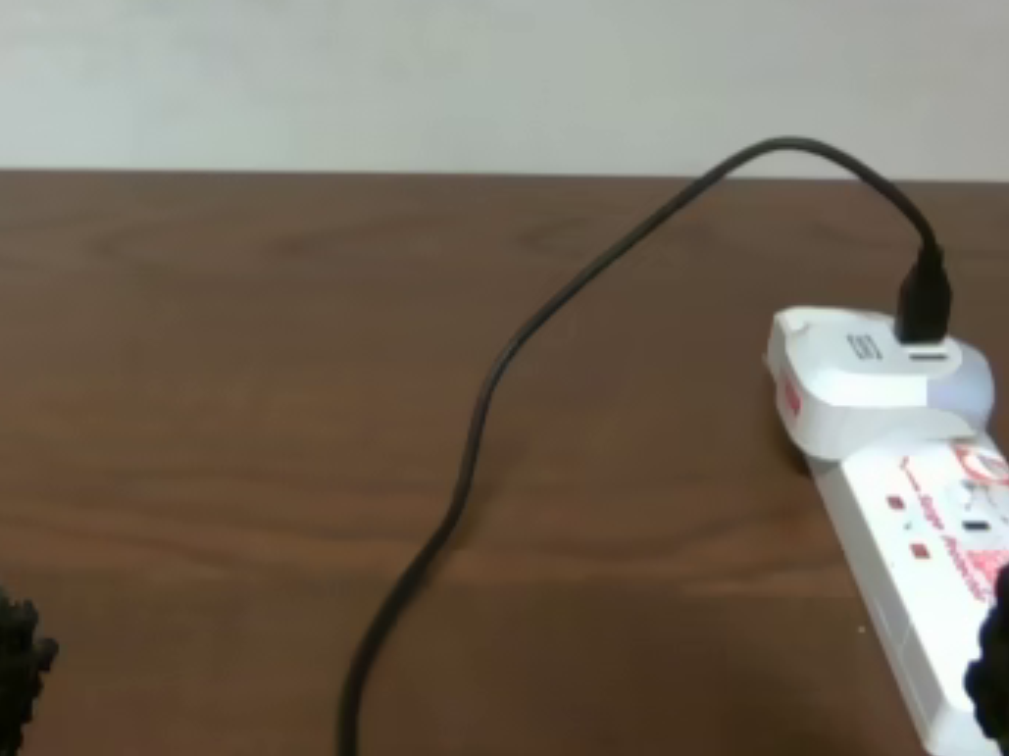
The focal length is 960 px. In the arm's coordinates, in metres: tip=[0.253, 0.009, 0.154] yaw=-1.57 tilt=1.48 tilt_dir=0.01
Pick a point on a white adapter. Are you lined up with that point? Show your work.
White adapter: pixel (886, 401)
Going straight down, the gripper lands: below the image
Error right in the image ≈ 0.128 m
Error up in the image ≈ 0.196 m
Image right, in the arm's axes = (cos(yaw), sin(yaw)) = (cos(-1.57), sin(-1.57)) = (0.001, -1.000)
Image up, in the arm's axes = (-sin(yaw), cos(yaw)) = (1.000, 0.001)
Move = error right × image right + error up × image up = 0.128 × (0.001, -1.000) + 0.196 × (1.000, 0.001) = (0.196, -0.128) m
Goal = tip + move = (0.253, 0.009) + (0.196, -0.128) = (0.449, -0.119) m
Length of the move = √(0.196² + (-0.128)²) = 0.234 m
Lined up (within 0.02 m)? 0.234 ≥ 0.02, so no
